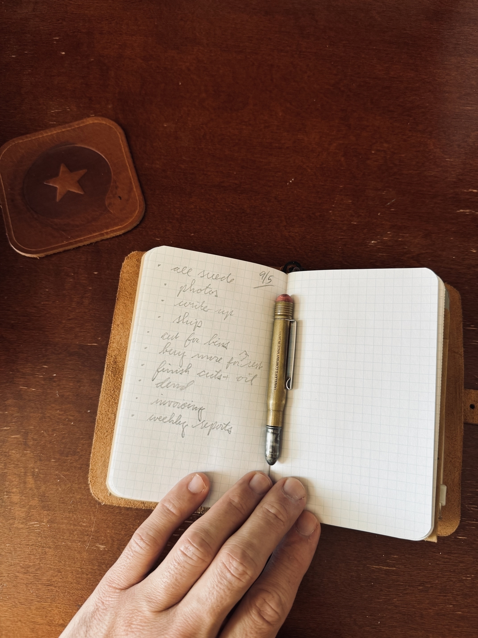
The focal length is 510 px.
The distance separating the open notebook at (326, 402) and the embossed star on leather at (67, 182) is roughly 20.4 cm.
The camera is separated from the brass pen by 27.3 cm.
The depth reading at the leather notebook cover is 29.0 cm.
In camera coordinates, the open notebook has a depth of 27.0 cm.
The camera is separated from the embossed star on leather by 31.2 cm.
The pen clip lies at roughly 27.6 cm from the camera.
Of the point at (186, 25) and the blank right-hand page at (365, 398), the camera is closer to the blank right-hand page at (365, 398).
